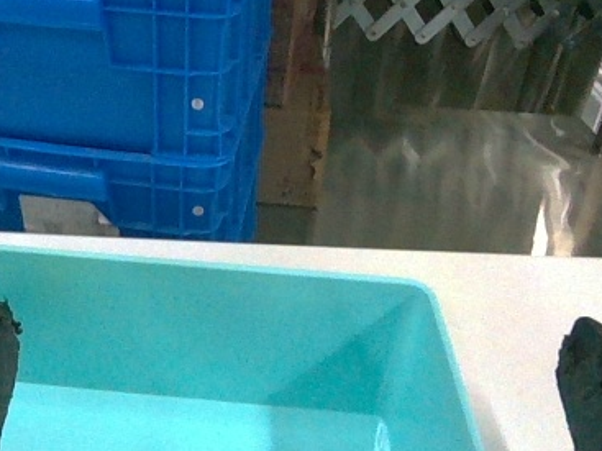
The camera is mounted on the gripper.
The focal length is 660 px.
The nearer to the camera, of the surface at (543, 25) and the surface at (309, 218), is the surface at (309, 218).
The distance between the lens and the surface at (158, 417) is 39 cm.
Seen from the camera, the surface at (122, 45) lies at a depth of 51 cm.
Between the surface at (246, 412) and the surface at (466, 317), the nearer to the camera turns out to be the surface at (246, 412).
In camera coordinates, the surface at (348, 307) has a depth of 36 cm.
